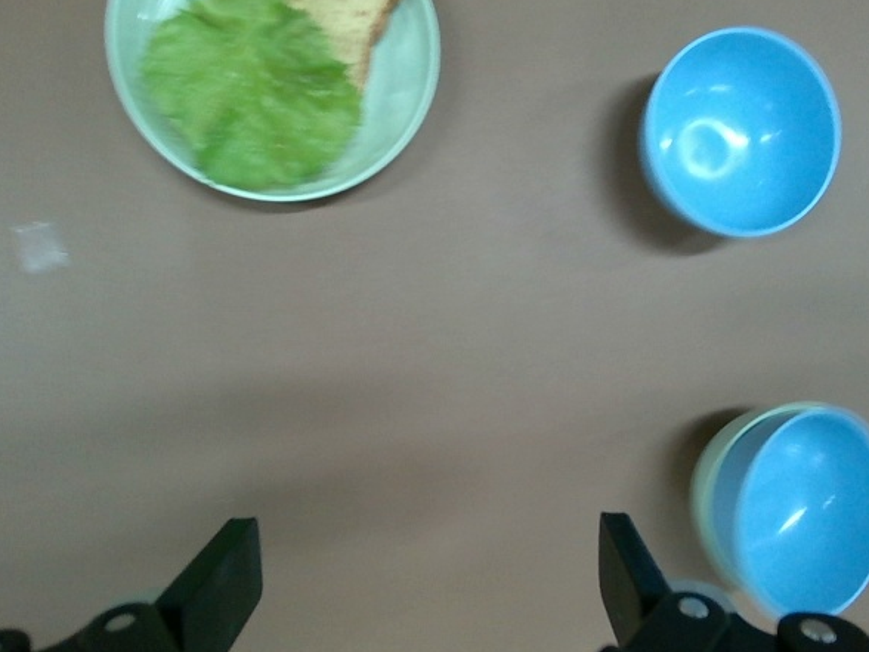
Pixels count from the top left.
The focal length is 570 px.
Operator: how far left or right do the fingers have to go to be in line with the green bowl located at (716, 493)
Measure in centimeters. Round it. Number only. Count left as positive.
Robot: -17
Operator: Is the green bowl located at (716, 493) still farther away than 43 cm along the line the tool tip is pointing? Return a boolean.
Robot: false
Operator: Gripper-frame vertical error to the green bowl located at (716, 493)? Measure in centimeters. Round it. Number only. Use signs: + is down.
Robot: 8
